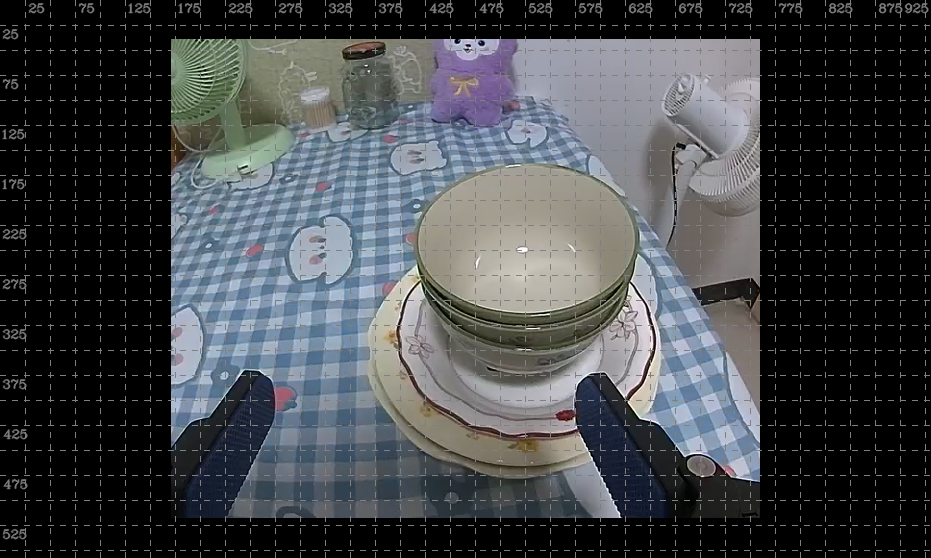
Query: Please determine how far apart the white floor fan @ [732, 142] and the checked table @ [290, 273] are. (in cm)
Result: 75.1 cm.
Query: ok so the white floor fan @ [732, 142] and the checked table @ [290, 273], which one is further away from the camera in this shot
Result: The white floor fan.
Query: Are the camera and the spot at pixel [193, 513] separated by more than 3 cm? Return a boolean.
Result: True
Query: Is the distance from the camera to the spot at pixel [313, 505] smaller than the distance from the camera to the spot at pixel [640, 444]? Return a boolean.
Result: False
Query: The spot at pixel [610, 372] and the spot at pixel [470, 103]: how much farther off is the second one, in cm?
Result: 36.8 cm.
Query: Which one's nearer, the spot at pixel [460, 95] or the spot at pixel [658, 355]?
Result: The spot at pixel [658, 355].
